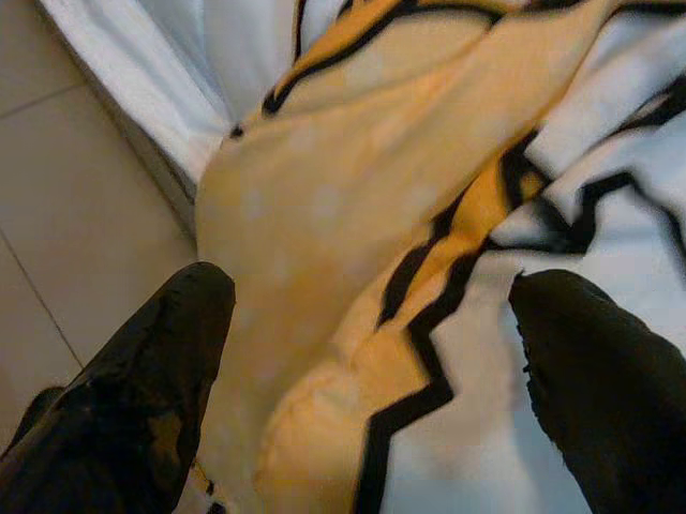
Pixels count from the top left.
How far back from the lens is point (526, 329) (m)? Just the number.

0.092

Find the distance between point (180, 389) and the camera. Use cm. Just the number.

7.0

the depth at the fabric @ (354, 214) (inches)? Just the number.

5.6

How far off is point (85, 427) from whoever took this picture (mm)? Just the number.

53

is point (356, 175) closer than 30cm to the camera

Yes

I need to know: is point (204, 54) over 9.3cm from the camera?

Yes

